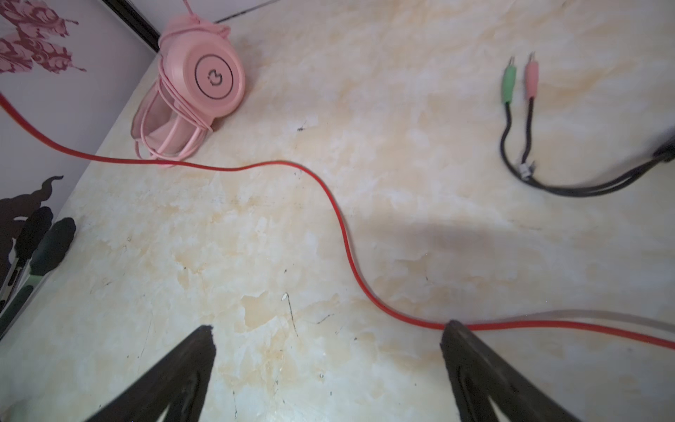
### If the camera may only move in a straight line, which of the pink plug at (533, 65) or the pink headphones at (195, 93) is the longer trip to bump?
the pink headphones

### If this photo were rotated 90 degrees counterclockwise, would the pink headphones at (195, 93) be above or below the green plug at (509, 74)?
below

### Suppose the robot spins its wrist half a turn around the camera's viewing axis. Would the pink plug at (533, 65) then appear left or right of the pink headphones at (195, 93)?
left

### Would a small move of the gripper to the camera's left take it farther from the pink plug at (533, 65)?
yes

